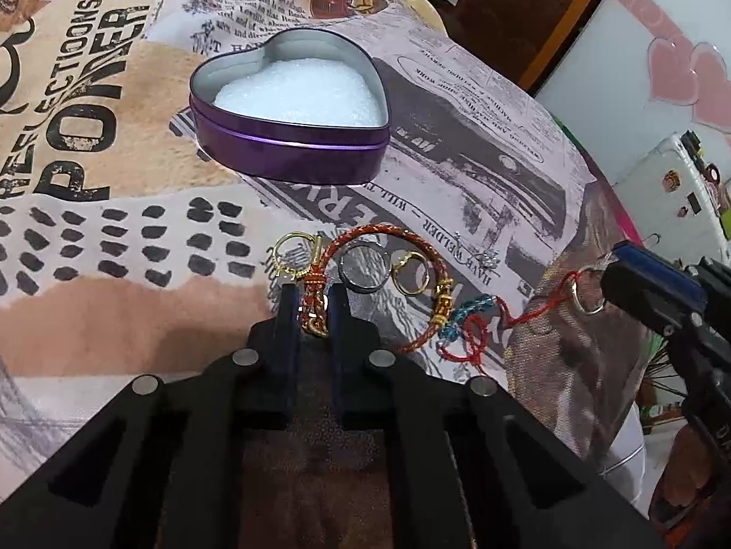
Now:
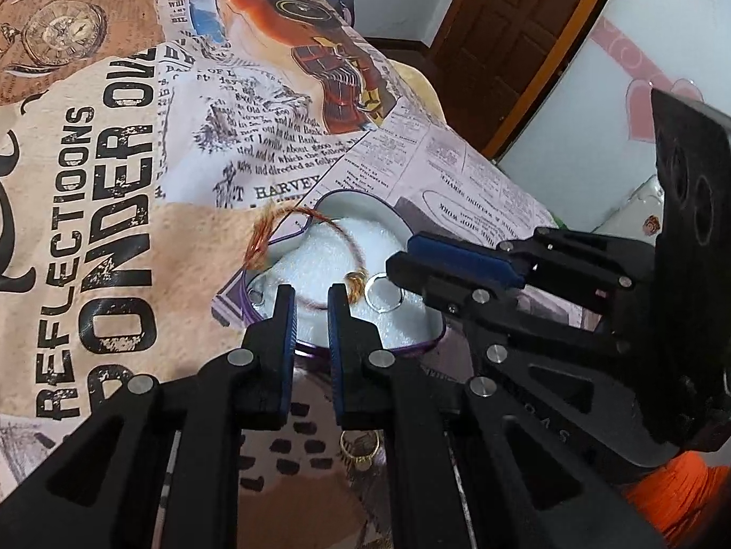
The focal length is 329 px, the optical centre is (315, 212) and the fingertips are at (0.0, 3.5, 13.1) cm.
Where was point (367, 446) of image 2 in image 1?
[300, 261]
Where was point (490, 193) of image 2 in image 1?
[476, 75]
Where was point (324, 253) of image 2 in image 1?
[283, 76]
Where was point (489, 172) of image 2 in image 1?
[478, 63]
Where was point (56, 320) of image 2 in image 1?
[33, 132]
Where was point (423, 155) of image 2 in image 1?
[404, 35]
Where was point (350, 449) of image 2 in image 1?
[280, 262]
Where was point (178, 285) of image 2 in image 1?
[145, 103]
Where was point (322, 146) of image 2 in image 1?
[304, 24]
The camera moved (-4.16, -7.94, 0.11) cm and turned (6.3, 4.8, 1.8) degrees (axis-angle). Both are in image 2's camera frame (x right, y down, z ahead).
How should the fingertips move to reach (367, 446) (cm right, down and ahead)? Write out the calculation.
Same point in image 1: (300, 261)
Lens distortion: too large to triangulate
Depth by eye ≈ 12.9 cm
Right of the camera ≈ 2.5 cm
Down from the camera ≈ 11.4 cm
Offset = (right, down, depth) − fingertips = (2.5, 11.4, 12.9) − (0.0, 3.5, 13.1) = (2.5, 7.9, -0.2) cm
Would closing now pinch that exact spot? no
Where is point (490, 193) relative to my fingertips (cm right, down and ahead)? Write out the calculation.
Same point in image 1: (476, 75)
Lens distortion: too large to triangulate
Depth by eye ≈ 27.1 cm
Right of the camera ≈ 16.0 cm
Down from the camera ≈ -1.8 cm
Offset = (right, down, depth) − fingertips = (16.0, -1.8, 27.1) − (0.0, 3.5, 13.1) = (16.0, -5.3, 14.0) cm
Would closing now pinch that exact spot? no
